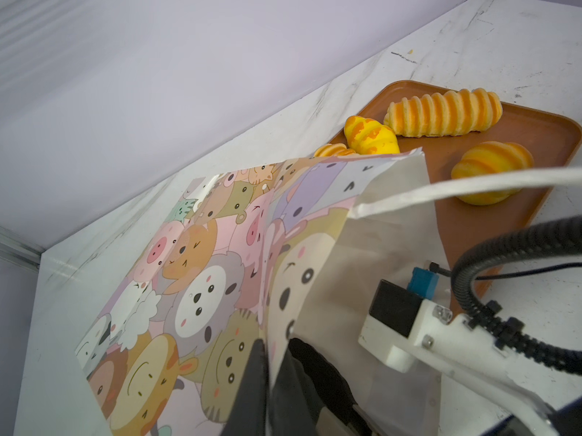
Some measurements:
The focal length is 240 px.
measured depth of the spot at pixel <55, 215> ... 45.2 cm
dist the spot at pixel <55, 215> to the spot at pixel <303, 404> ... 61.4 cm
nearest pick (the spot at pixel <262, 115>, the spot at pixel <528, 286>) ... The spot at pixel <528, 286>
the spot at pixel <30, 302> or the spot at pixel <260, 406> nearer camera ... The spot at pixel <260, 406>
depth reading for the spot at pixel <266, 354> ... 8.5 cm
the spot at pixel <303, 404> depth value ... 6.6 cm
